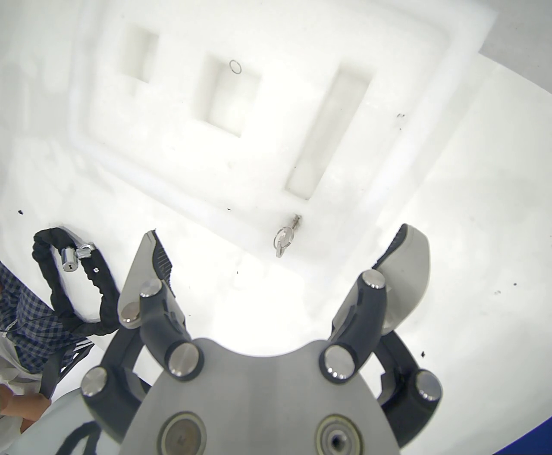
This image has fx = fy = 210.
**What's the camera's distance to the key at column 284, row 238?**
The depth is 0.165 m.

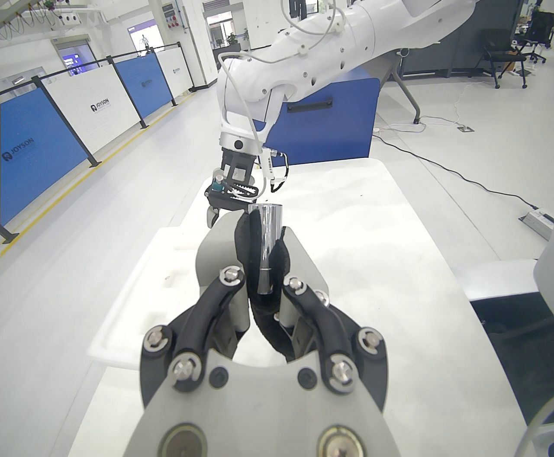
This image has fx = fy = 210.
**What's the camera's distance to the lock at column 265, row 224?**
The depth is 0.124 m.

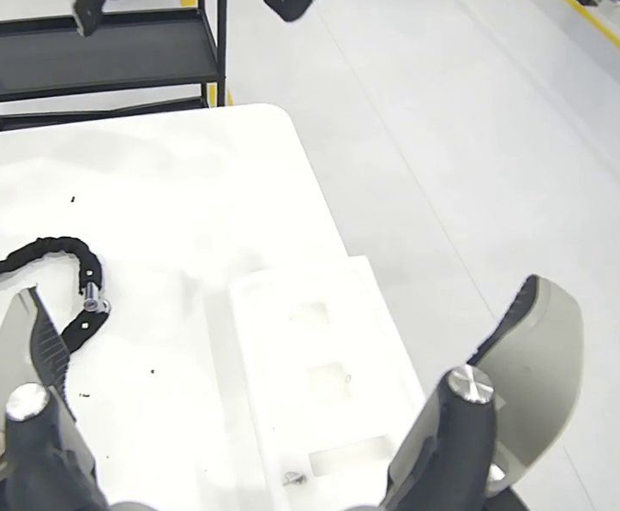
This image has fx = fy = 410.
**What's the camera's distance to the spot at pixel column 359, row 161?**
The depth is 1.645 m.

